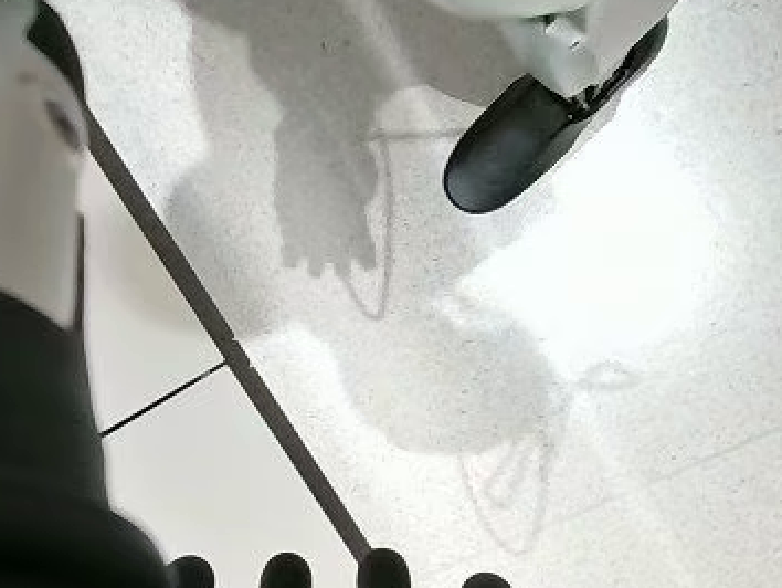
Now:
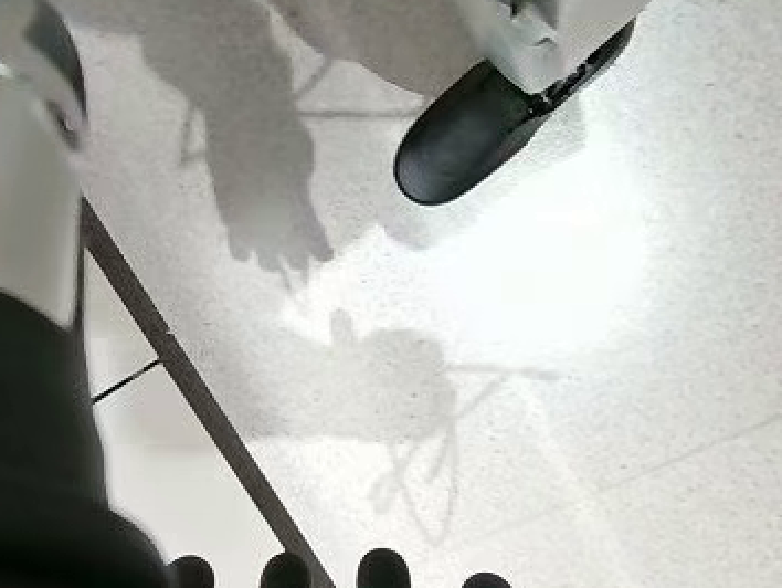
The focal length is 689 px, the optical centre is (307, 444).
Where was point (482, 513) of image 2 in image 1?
[532, 506]
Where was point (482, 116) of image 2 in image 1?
[525, 126]
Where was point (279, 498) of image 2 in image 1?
[336, 493]
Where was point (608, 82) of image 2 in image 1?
[645, 87]
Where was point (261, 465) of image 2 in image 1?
[319, 461]
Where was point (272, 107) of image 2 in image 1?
[328, 129]
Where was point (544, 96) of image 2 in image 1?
[582, 100]
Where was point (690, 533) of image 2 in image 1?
[745, 525]
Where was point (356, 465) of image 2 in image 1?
[408, 459]
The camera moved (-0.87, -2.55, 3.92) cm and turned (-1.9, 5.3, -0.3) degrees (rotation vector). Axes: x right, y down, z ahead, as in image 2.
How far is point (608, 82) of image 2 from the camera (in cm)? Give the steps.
In image 1: (645, 87)
Lens distortion: too large to triangulate
Estimated depth ≈ 49.9 cm
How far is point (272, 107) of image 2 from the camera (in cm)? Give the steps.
In image 1: (328, 129)
Lens distortion: small
With the camera's turn undone = (328, 129) rotated by (1.9, -5.3, 0.3) degrees = (266, 100)
Disparity in y = 100 - 107 = -7 px, too small to triangulate
Estimated depth ≈ 52.6 cm
